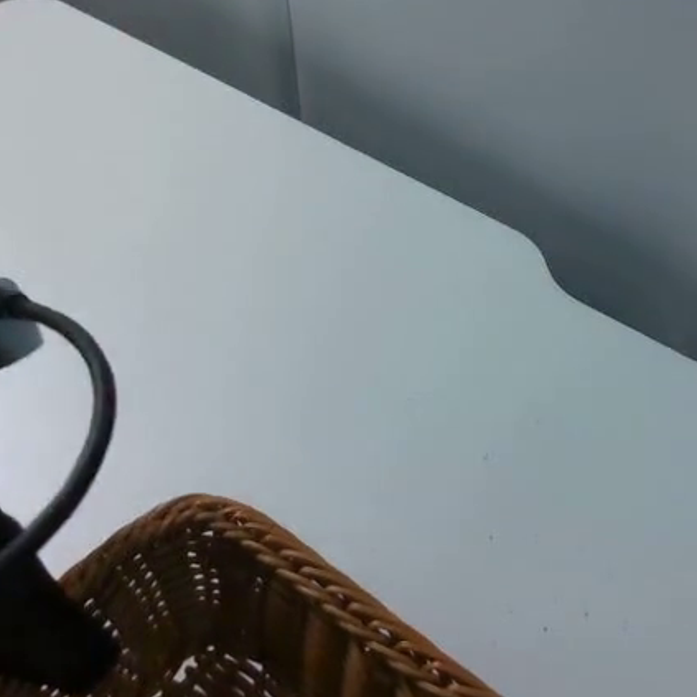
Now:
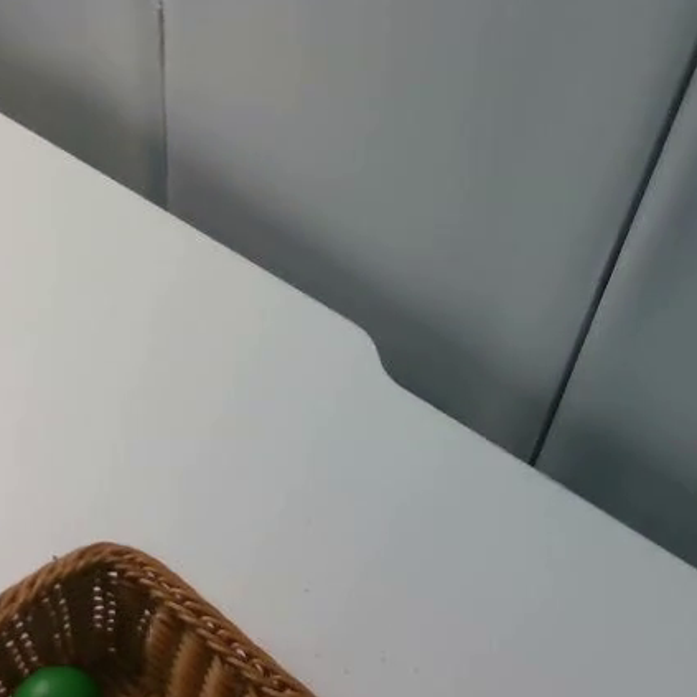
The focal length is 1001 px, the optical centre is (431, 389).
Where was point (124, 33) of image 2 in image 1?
out of view
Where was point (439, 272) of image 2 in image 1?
[612, 160]
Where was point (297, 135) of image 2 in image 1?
[438, 14]
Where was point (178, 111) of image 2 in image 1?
[305, 3]
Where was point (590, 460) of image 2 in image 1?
out of view
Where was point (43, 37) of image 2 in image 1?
out of view
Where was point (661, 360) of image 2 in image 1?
out of view
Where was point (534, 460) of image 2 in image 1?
out of view
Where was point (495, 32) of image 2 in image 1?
out of view
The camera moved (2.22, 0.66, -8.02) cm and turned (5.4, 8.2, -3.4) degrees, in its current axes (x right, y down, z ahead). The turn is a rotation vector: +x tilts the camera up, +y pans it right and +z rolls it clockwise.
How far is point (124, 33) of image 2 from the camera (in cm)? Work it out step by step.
Match in image 1: out of view, so can't triangulate
Depth by eye ≈ 80.5 cm
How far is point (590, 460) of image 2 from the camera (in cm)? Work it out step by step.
Match in image 1: out of view, so can't triangulate
Depth by eye ≈ 74.7 cm
